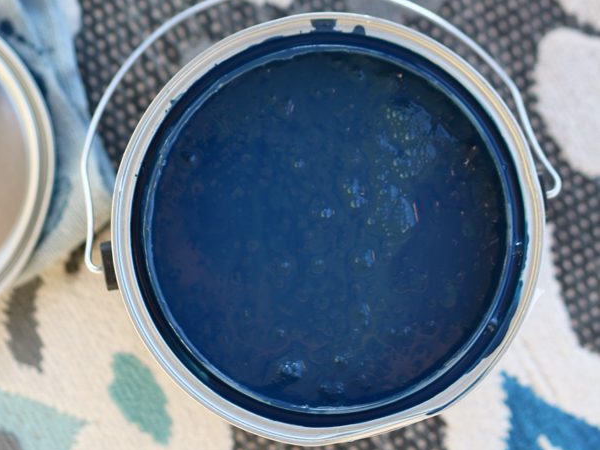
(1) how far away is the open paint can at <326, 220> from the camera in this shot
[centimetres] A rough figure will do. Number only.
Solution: 48
